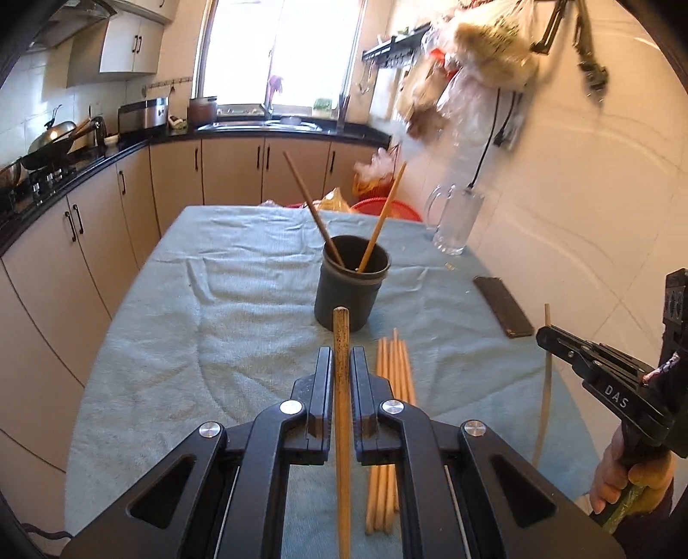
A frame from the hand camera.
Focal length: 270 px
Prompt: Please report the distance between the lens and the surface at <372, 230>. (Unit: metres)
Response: The surface at <372, 230> sits 0.587 m from the camera.

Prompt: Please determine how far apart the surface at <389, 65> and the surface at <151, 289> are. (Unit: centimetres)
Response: Going straight from the surface at <389, 65> to the surface at <151, 289> covers 175.8 cm.

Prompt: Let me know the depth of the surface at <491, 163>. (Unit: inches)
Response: The z-distance from the camera to the surface at <491, 163> is 25.2 in.

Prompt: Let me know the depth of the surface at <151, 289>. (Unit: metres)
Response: The surface at <151, 289> has a depth from the camera of 0.323 m.

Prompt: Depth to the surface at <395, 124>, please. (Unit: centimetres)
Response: The estimated depth of the surface at <395, 124> from the camera is 128.3 cm.

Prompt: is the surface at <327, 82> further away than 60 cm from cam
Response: Yes.

